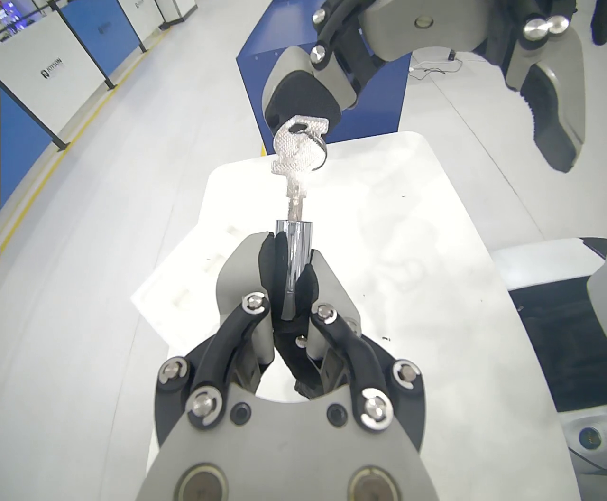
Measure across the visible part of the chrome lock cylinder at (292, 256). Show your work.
Actual size ≈ 4.7 cm
Opposite edges: (290, 320), (294, 221)
Size in the image = √((294 - 290)² + (320 - 221)²) = 99 px
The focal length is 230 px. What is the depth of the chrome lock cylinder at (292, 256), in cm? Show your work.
Depth = focal length · actual size / size in the image = 230 · 4.7 / 99 = 10.9 cm
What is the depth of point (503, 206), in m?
1.091
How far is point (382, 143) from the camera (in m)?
0.585
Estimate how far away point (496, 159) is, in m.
1.235
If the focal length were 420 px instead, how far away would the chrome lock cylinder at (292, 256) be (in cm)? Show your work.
Depth = focal length · actual size / size in the image = 420 · 4.7 / 99 = 19.9 cm
